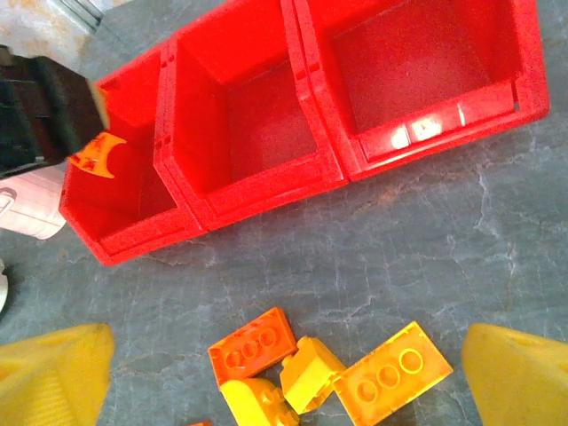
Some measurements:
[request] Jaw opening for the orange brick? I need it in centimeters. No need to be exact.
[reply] 3 cm.
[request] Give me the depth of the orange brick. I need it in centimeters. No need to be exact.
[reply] 25 cm.
